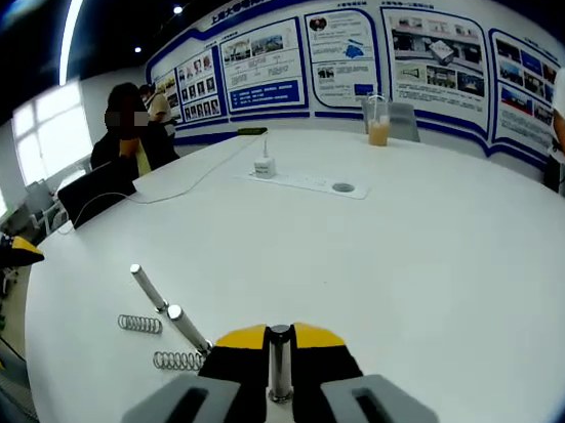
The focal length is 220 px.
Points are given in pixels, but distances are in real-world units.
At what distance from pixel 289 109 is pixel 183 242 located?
7.543ft

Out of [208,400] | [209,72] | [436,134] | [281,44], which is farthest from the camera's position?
[209,72]

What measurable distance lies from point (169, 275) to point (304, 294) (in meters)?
0.16

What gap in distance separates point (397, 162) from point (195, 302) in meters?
0.55

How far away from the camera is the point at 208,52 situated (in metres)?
2.32

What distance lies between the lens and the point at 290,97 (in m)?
2.14

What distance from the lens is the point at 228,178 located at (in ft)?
1.61

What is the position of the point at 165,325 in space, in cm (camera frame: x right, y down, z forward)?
(-11.3, 10.8, 16.4)

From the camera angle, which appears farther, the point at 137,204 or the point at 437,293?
the point at 137,204

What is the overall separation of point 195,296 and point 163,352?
0.07 m

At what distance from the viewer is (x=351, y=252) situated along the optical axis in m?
0.24

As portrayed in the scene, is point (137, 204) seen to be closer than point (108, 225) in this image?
No

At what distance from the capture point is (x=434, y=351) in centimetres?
11.4

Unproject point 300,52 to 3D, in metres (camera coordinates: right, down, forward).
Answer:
(0.189, -1.645, 1.777)

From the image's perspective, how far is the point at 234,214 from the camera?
33.7cm

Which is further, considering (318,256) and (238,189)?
(238,189)

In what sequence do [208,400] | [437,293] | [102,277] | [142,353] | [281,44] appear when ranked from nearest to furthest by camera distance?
1. [208,400]
2. [142,353]
3. [437,293]
4. [102,277]
5. [281,44]

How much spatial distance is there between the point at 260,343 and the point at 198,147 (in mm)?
3918

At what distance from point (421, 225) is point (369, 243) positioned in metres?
0.10

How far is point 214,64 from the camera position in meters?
2.38

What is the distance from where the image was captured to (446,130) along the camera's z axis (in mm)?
1405

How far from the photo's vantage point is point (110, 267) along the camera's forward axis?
0.24m

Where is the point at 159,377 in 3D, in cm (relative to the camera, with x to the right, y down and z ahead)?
(-10.2, 13.5, 11.6)
